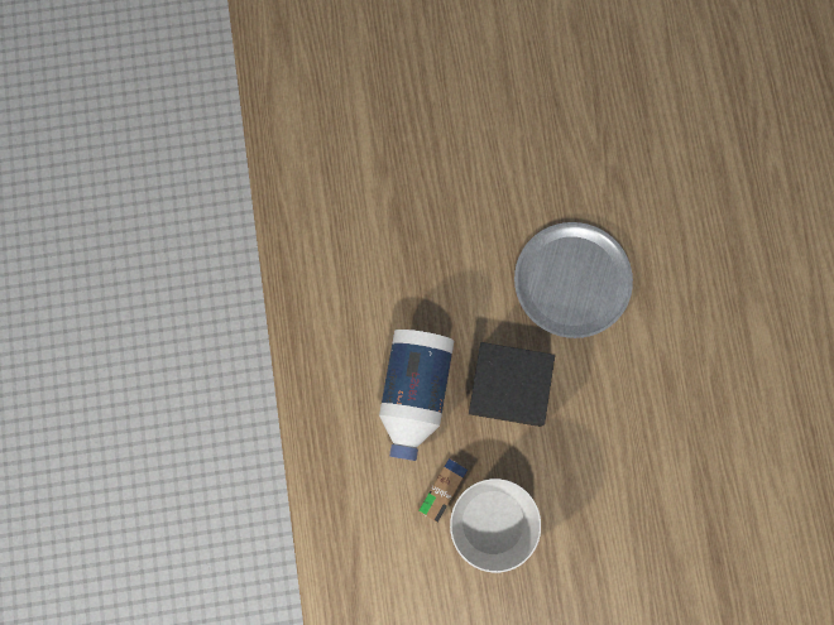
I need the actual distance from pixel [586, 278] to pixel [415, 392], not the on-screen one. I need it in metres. Approx. 0.25 m
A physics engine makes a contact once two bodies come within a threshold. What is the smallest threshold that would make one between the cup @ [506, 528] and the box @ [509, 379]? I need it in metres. Approx. 0.07 m
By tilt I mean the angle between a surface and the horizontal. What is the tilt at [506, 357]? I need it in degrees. Approx. 0 deg
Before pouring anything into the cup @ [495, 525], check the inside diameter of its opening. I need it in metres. Approx. 0.09 m
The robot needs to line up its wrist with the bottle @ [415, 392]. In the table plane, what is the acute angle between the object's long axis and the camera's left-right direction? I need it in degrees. Approx. 80 deg
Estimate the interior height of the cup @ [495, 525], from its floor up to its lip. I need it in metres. Approx. 0.06 m
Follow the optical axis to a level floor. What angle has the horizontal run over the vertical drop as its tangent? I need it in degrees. Approx. 10 deg
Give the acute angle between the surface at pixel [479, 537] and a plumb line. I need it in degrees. Approx. 90 deg
